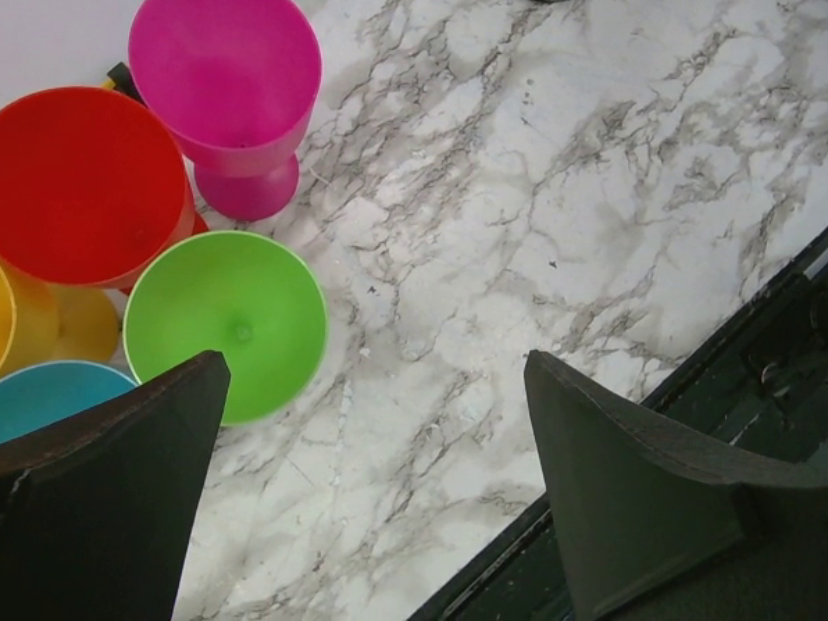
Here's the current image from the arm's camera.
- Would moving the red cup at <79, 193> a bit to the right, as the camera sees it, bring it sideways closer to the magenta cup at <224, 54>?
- Yes
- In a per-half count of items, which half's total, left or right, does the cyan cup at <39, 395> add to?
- Left
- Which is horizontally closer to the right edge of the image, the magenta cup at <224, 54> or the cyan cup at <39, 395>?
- The magenta cup
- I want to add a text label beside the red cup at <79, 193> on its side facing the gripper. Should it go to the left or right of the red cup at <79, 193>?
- Right
